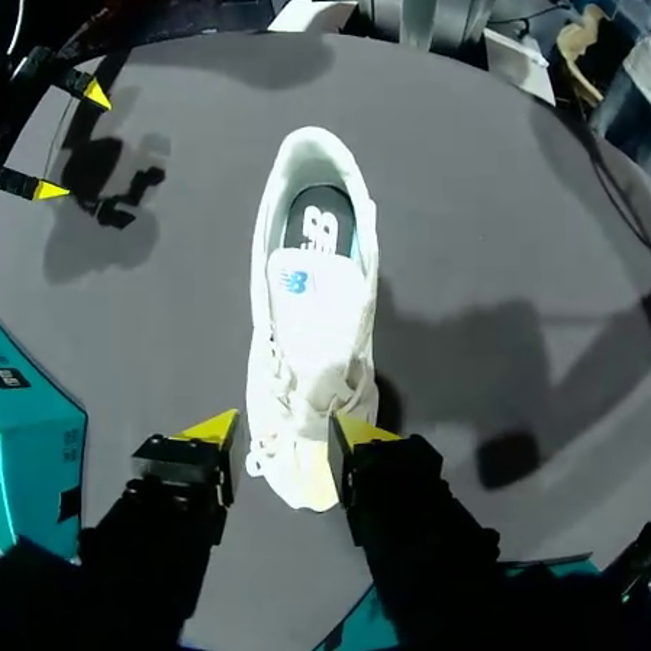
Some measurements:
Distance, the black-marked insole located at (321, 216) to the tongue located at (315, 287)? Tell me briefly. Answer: About 8 centimetres apart.
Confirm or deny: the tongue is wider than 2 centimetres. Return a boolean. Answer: true
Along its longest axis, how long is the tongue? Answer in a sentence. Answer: It comes to about 10 centimetres.
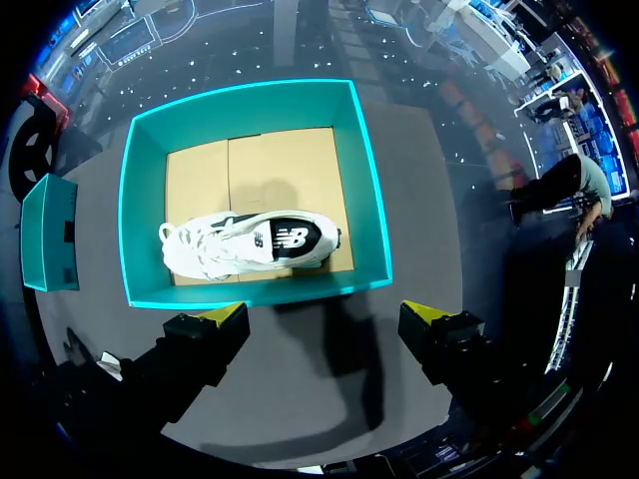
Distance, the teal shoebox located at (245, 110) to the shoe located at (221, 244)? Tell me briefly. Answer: About 22 centimetres apart.
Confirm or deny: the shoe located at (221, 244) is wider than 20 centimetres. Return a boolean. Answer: false
